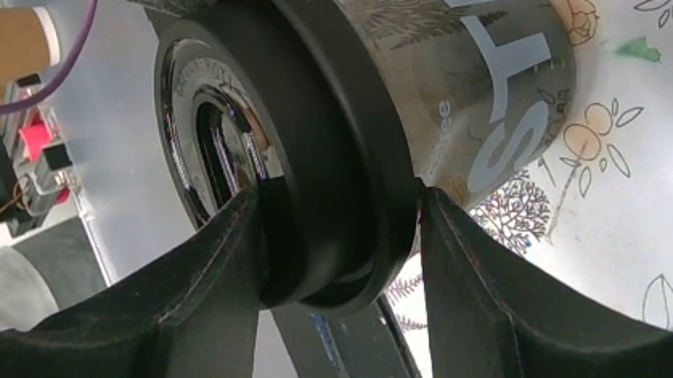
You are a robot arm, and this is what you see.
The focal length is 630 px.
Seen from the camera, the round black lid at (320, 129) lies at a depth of twelve centimetres.
